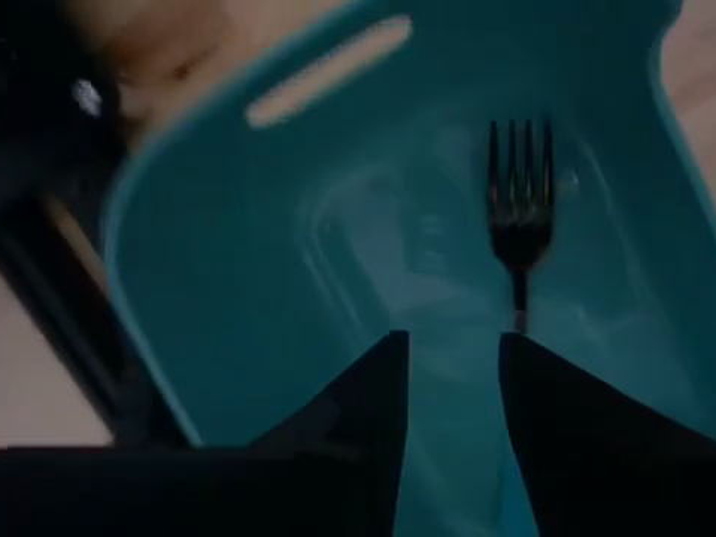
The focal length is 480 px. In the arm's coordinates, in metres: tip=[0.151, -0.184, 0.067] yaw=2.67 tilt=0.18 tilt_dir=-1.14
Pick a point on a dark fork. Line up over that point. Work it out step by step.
Dark fork: pixel (519, 202)
Spot straight below the gripper: (472, 273)
Error right in the picture ≈ 0.016 m
Error up in the picture ≈ 0.028 m
Picture right, in the arm's axes = (cos(yaw), sin(yaw)) = (cos(2.67), sin(2.67)) = (-0.891, 0.454)
Picture up, in the arm's axes = (-sin(yaw), cos(yaw)) = (-0.454, -0.891)
Move = error right × picture right + error up × picture up = 0.016 × (-0.891, 0.454) + 0.028 × (-0.454, -0.891) = (-0.027, -0.018) m
Goal = tip + move = (0.151, -0.184) + (-0.027, -0.018) = (0.124, -0.202) m
Distance to move = √((-0.027)² + (-0.018)²) = 0.032 m
Lined up before moving (within 0.02 m)? 0.032 ≥ 0.02, so no
